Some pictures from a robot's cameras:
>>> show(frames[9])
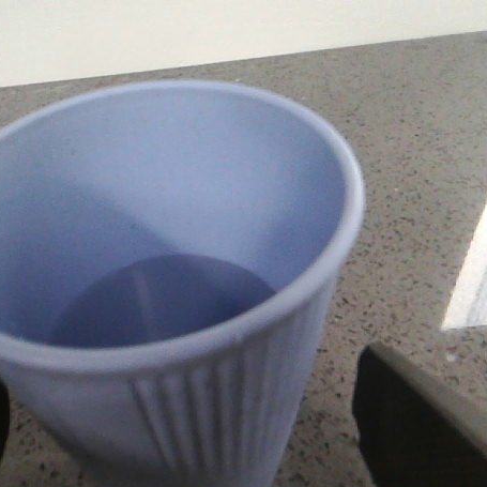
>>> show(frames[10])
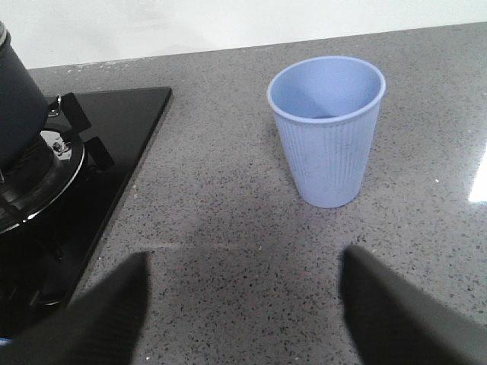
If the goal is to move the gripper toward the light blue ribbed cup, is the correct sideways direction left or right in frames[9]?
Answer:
left
